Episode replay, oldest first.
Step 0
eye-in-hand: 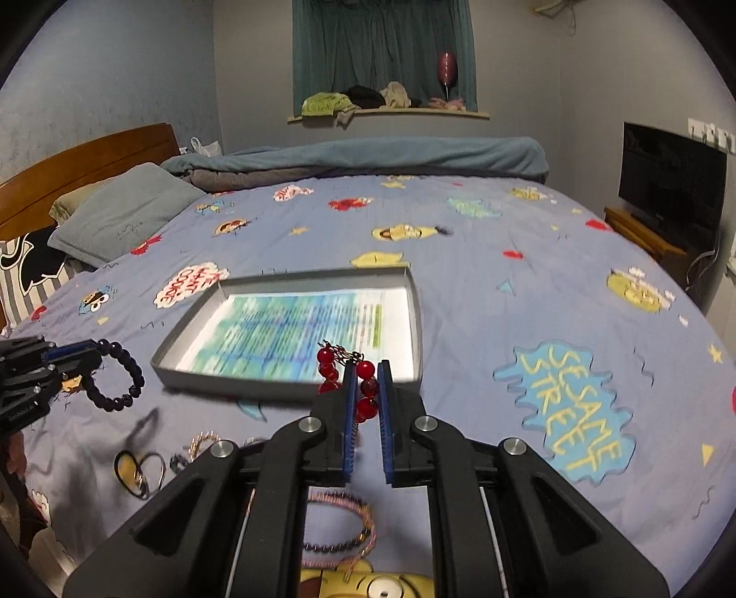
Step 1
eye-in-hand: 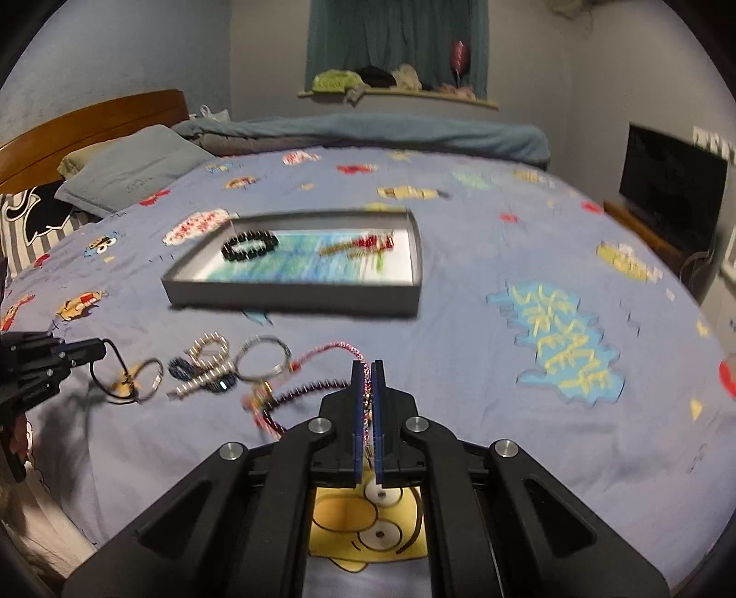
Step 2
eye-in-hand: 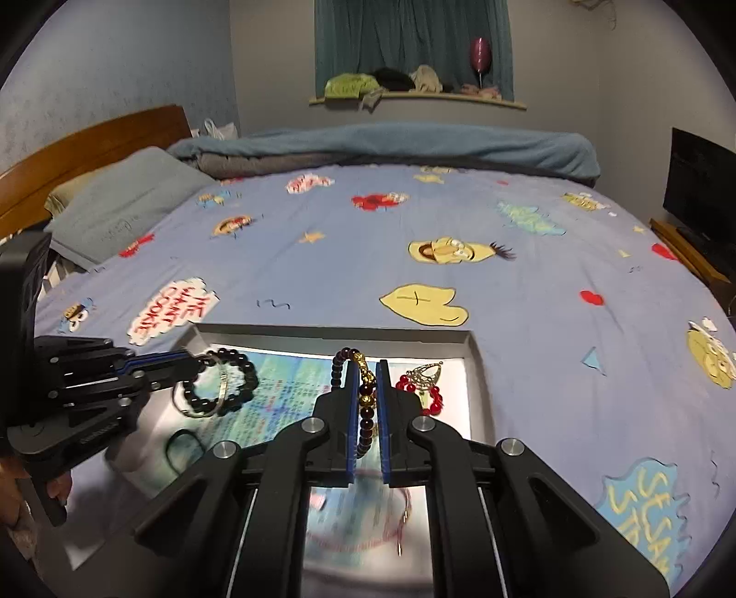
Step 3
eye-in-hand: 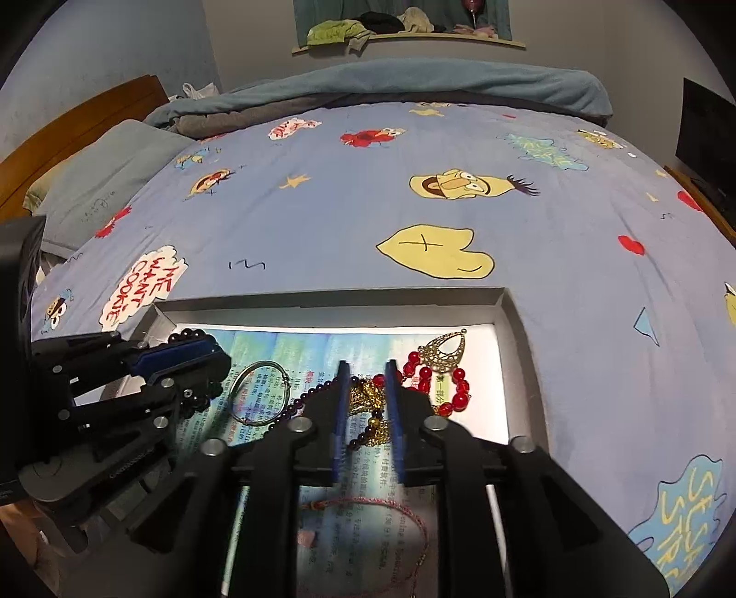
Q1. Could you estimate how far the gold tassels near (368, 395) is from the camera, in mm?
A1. 159 millimeters

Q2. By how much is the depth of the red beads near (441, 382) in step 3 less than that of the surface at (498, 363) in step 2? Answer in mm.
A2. 77 millimeters

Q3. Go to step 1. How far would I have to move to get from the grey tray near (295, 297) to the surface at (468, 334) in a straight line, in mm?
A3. 162 millimeters

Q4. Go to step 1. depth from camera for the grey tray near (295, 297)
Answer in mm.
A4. 260 millimeters

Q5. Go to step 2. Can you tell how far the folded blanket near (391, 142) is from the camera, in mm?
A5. 898 millimeters

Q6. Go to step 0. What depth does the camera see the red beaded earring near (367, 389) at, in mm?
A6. 140 millimeters

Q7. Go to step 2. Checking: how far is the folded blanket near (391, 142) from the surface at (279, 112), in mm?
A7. 1538 millimeters

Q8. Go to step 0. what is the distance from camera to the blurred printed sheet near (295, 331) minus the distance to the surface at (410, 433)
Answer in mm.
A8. 261 millimeters

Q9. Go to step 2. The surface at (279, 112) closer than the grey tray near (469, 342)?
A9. no

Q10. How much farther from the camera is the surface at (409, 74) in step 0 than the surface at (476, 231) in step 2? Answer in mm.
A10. 1607 millimeters

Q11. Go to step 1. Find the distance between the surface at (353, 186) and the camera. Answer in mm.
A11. 617 millimeters

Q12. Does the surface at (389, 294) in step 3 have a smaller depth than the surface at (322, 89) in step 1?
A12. yes

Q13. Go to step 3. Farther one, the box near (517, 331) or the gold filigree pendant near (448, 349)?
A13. the gold filigree pendant

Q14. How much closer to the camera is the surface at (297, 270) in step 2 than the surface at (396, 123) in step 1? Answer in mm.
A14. 632 millimeters

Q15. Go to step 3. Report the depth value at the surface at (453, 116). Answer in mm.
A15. 555 millimeters

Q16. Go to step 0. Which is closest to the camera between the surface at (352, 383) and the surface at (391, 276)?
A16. the surface at (352, 383)

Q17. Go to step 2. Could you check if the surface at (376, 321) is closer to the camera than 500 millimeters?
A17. yes

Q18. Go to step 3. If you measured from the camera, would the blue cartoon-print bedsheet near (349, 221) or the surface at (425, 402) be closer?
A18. the surface at (425, 402)

